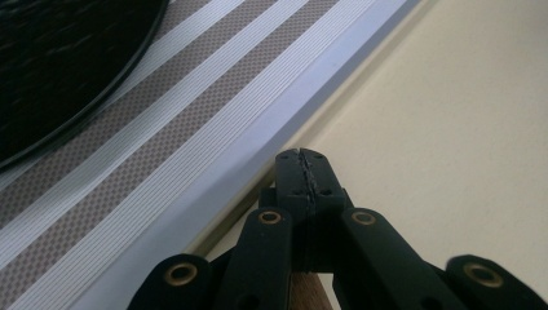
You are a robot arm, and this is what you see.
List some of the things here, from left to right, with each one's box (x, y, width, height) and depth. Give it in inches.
1. black round plate: [0, 0, 167, 169], 4.2 in
2. striped placemat: [0, 0, 415, 309], 5.1 in

